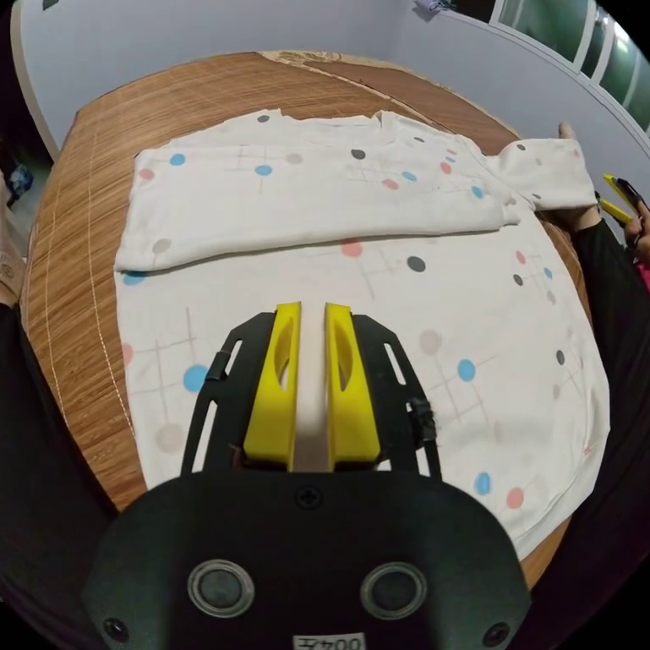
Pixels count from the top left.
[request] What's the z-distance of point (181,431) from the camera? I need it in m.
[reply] roughly 0.159 m
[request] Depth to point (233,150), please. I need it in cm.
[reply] roughly 28.6 cm
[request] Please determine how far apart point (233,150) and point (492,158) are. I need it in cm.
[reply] roughly 59.4 cm
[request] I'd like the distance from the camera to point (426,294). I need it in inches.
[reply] roughly 9.8 in
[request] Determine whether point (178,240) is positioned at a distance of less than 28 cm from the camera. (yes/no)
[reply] yes
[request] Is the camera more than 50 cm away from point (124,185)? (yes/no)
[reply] no
